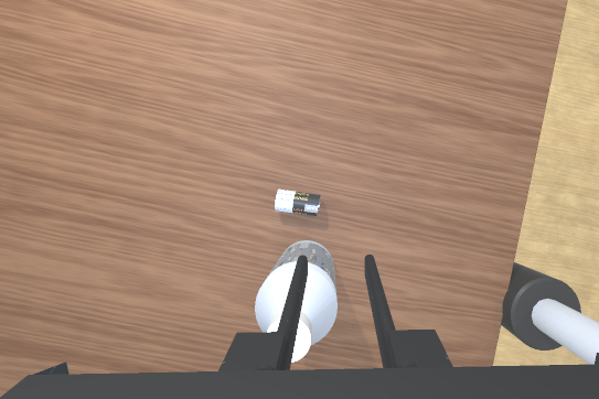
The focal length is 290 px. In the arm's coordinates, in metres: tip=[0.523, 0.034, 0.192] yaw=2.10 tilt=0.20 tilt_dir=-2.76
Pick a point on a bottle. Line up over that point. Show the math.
Bottle: pixel (314, 297)
Going straight down, the gripper lands at: (331, 221)
Gap right in the image ~ -0.014 m
Gap up in the image ~ -0.042 m
Image right, in the arm's axes = (cos(yaw), sin(yaw)) = (cos(2.10), sin(2.10)) = (-0.505, 0.863)
Image up, in the arm's axes = (-sin(yaw), cos(yaw)) = (-0.863, -0.505)
Move = gap right * image right + gap up * image up = -0.014 * (-0.505, 0.863) + (-0.042) * (-0.863, -0.505) = (0.043, 0.009) m
Target = tip + move = (0.523, 0.034) + (0.043, 0.009) = (0.566, 0.043) m
Length of the move = sqrt(0.043**2 + 0.009**2) = 0.044 m
Lined up before the move (within 0.02 m)? 0.044 >= 0.02, so no
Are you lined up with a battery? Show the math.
Battery: pixel (297, 202)
Going straight down, the gripper lands at: (331, 221)
Gap right in the image ~ -0.038 m
Gap up in the image ~ 0.026 m
Image right, in the arm's axes = (cos(yaw), sin(yaw)) = (cos(2.10), sin(2.10)) = (-0.505, 0.863)
Image up, in the arm's axes = (-sin(yaw), cos(yaw)) = (-0.863, -0.505)
Move = gap right * image right + gap up * image up = -0.038 * (-0.505, 0.863) + 0.026 * (-0.863, -0.505) = (-0.003, -0.046) m
Target = tip + move = (0.523, 0.034) + (-0.003, -0.046) = (0.520, -0.012) m
Length of the move = sqrt((-0.003)**2 + (-0.046)**2) = 0.046 m
Lined up (within 0.02 m)? 0.046 >= 0.02, so no
